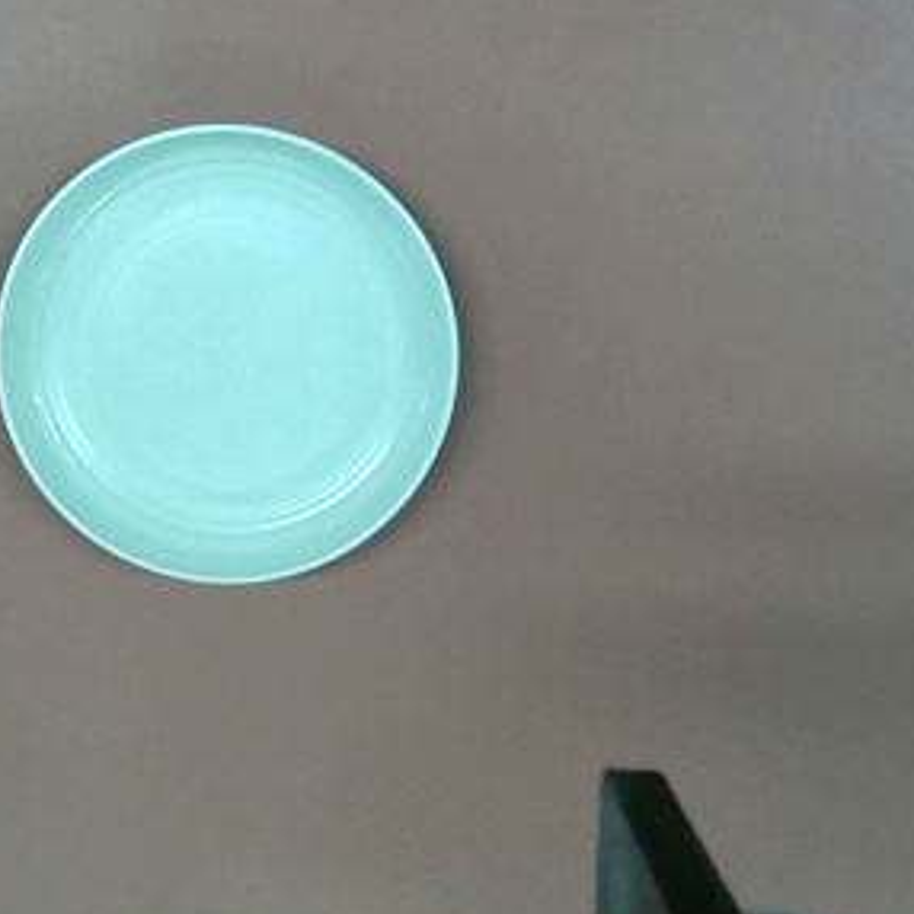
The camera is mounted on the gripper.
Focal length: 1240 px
Set the gripper width for the green plate at [228, 324]: how wide is it?

0.197 m.

